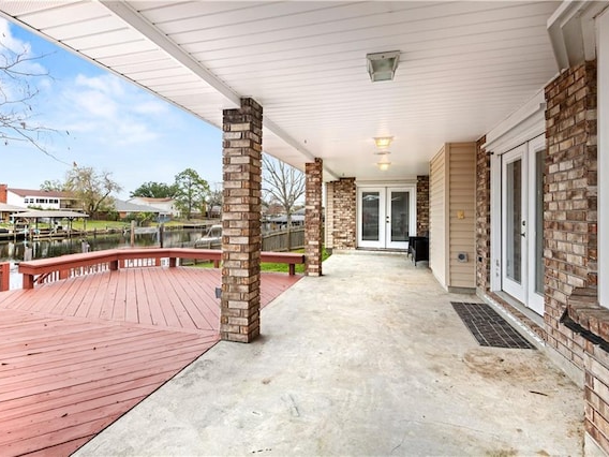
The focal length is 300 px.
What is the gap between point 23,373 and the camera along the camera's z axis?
2373mm

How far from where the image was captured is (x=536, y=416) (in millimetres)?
1963

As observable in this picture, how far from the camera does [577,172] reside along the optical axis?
2332 millimetres

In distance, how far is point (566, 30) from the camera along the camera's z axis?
6.11 ft

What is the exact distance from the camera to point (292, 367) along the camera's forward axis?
2596 mm

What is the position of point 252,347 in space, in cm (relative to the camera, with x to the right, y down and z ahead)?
(-53, 119, 300)

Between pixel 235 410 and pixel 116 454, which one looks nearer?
pixel 116 454

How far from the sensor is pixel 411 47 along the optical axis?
213cm

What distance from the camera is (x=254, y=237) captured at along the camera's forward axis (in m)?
3.19

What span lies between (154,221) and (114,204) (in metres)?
3.89

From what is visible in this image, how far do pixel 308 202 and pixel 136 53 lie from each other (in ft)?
15.4

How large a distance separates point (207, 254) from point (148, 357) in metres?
4.17

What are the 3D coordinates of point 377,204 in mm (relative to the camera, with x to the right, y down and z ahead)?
(2469, -816, 10169)

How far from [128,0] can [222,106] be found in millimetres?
1555

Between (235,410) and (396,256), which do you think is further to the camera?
(396,256)

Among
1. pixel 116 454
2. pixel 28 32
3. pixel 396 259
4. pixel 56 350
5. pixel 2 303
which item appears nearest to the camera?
pixel 116 454

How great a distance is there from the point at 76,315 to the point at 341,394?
3593 millimetres

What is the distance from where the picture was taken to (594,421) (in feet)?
5.13

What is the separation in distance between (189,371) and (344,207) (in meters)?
8.27

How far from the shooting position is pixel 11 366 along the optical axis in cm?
248

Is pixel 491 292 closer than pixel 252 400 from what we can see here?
No

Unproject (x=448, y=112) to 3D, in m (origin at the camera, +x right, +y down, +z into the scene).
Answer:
(1.71, -1.38, 3.60)

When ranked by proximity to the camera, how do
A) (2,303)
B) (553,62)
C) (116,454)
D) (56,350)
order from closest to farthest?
(116,454) → (553,62) → (56,350) → (2,303)
